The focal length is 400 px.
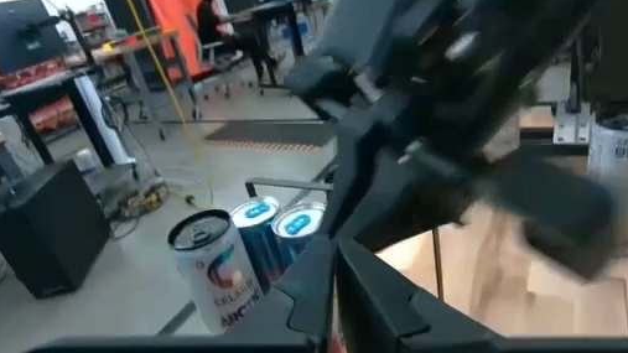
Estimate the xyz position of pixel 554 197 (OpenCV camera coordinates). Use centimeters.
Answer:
(8.2, 0.7, 14.0)

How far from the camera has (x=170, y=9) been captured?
183.23 inches

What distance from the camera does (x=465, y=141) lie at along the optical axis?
18.5 centimetres

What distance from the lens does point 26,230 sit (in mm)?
1881

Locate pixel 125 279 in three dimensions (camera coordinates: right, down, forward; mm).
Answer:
(-1006, 549, 2084)

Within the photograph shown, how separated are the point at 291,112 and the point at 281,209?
11.701 feet

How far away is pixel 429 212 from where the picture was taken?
20.2 cm

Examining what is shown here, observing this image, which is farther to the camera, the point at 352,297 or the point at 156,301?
the point at 156,301

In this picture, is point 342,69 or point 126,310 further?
point 126,310

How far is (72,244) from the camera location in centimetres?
213.5

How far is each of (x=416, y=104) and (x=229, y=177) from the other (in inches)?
109.69

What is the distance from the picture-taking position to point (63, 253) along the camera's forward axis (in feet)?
6.67

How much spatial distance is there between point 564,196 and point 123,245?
2.62 metres

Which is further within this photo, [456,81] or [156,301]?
[156,301]

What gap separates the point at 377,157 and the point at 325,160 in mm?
2562

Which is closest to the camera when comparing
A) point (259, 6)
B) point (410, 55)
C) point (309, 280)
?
point (309, 280)

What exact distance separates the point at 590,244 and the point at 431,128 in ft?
0.26

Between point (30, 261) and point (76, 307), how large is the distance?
1.104 ft

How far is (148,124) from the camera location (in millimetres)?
4558

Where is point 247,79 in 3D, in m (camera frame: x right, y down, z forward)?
(-0.894, -1.283, 5.328)

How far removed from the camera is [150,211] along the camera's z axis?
274.1cm

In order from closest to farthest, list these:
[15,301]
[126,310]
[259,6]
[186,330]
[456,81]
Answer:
[456,81], [186,330], [126,310], [15,301], [259,6]

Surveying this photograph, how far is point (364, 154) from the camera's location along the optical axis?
8.05 inches
